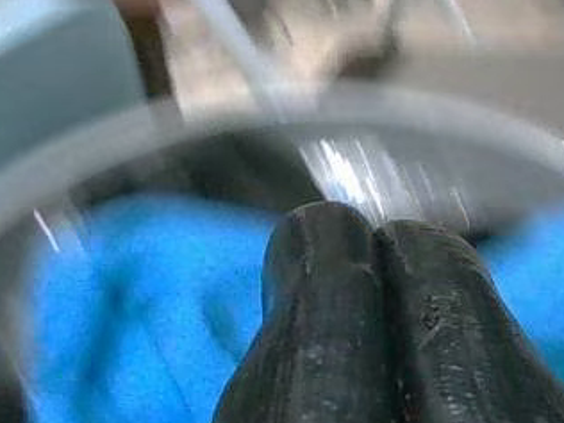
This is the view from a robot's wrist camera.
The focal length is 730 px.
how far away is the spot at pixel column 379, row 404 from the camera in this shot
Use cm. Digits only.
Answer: 6.1
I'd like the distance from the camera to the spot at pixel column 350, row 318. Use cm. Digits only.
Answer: 6.8
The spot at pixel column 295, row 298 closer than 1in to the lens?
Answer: no
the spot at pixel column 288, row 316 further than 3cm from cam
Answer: yes
